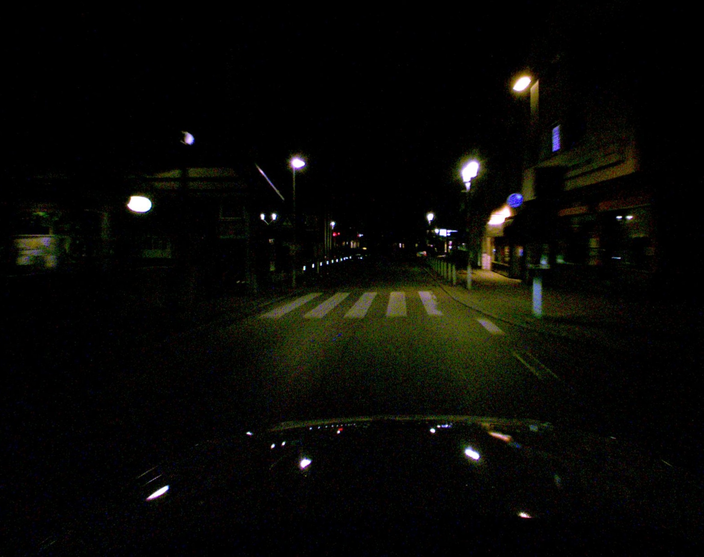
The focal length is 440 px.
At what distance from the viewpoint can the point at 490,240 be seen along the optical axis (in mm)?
27726

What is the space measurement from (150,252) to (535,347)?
50.9 metres

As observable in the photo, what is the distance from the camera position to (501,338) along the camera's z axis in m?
7.30

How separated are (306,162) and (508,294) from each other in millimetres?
9550

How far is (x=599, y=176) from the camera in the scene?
11.4 metres

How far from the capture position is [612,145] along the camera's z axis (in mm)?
10479

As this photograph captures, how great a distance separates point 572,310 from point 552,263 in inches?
322

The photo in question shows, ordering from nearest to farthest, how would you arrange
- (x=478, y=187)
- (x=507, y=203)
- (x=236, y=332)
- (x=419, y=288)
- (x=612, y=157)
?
1. (x=236, y=332)
2. (x=612, y=157)
3. (x=419, y=288)
4. (x=507, y=203)
5. (x=478, y=187)

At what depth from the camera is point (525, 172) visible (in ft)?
56.6

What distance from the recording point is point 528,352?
6.20m

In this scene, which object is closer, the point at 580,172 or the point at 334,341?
the point at 334,341

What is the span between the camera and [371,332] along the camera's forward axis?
839 cm

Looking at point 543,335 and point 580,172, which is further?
point 580,172

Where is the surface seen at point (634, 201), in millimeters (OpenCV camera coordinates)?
(7953, -2119, 11503)

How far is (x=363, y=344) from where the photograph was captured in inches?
288

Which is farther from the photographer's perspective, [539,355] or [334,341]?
[334,341]

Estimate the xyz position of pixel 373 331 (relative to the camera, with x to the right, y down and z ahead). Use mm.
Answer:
(414, 989, 8519)

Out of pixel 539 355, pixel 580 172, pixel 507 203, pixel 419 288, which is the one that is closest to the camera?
pixel 539 355

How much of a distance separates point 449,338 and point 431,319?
2.00 meters

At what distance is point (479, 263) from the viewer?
34364 millimetres

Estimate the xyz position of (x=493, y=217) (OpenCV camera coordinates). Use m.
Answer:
(8.77, -3.74, 26.44)

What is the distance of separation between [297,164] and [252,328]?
33.5ft

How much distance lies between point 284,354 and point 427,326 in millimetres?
3143
